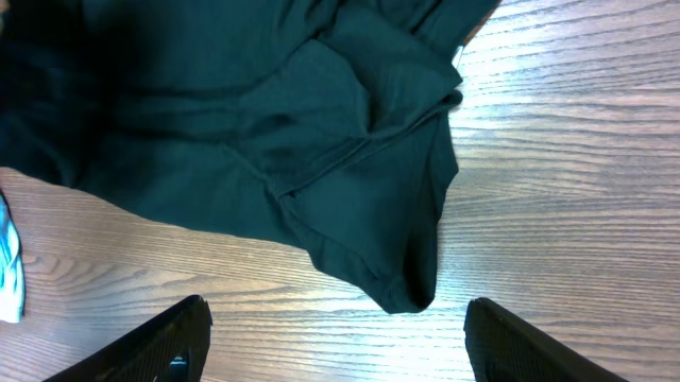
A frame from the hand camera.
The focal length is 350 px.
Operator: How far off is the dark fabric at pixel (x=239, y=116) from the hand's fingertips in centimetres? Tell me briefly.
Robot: Something like 24.5 cm.
